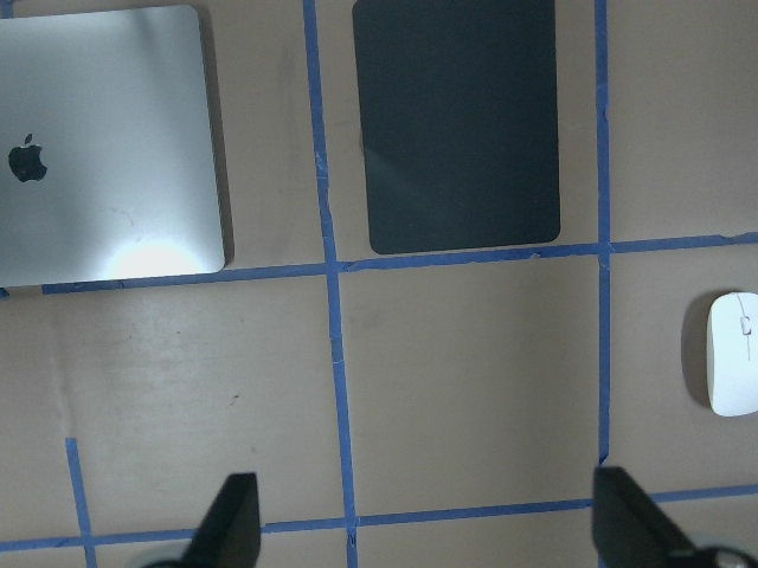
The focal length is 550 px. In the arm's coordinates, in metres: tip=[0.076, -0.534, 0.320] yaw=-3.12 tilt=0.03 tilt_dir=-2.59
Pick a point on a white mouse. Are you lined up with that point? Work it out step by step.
White mouse: at (732, 318)
Going straight down, the gripper lands at: (388, 319)
Error right in the image ≈ 0.294 m
Error up in the image ≈ -0.004 m
Image right, in the arm's axes = (cos(yaw), sin(yaw)) = (cos(-3.12), sin(-3.12)) = (-1.000, -0.022)
Image up, in the arm's axes = (-sin(yaw), cos(yaw)) = (0.022, -1.000)
Move = error right · image right + error up · image up = 0.294 · (-1.000, -0.022) + (-0.004) · (0.022, -1.000) = (-0.294, -0.002) m
New position = tip + move = (0.076, -0.534) + (-0.294, -0.002) = (-0.218, -0.536) m
Length of the move = √((-0.294)² + (-0.002)²) = 0.294 m
Lined up (within 0.02 m)? 0.294 ≥ 0.02, so no
